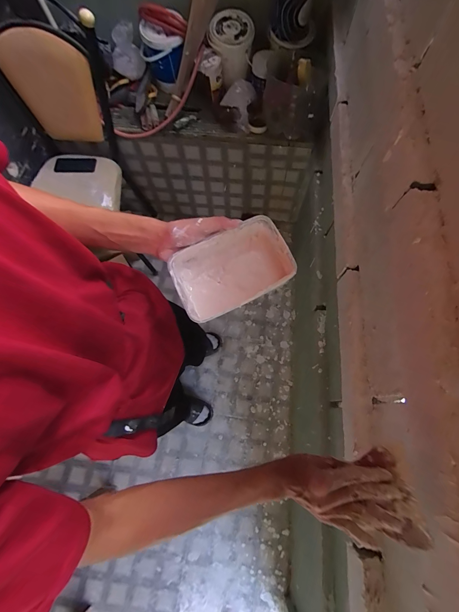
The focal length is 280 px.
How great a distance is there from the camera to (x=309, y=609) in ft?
3.26

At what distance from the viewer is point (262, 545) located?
3.828 feet

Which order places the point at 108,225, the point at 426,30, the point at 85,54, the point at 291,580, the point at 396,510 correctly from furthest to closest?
the point at 291,580 → the point at 85,54 → the point at 426,30 → the point at 108,225 → the point at 396,510

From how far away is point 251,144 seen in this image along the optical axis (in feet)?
4.14

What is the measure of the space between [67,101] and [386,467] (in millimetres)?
1417

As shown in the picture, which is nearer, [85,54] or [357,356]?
[357,356]

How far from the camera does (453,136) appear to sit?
0.42 metres

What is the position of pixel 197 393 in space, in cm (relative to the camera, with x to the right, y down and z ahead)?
(-15.7, 45.6, 142.1)

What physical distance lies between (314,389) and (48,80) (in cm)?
159.6

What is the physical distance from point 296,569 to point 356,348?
1105mm

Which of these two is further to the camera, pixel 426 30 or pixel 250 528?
pixel 250 528

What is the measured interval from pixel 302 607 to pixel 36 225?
59.63 inches

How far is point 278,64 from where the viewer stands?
46.81 inches

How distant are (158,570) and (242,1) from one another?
229.9cm

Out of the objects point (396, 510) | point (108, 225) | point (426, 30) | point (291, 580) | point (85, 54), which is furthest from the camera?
point (291, 580)

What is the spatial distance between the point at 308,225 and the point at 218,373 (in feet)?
2.76

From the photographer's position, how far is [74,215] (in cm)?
41.2

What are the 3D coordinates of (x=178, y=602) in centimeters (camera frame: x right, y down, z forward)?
(-20.7, 123.8, 111.9)

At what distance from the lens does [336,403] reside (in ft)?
2.75

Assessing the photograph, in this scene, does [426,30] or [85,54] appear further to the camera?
[85,54]

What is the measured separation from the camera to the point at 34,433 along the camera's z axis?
0.26 metres

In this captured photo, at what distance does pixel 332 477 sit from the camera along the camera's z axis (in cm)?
34.5

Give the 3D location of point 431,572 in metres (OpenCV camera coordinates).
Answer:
(0.251, 0.332, 0.312)
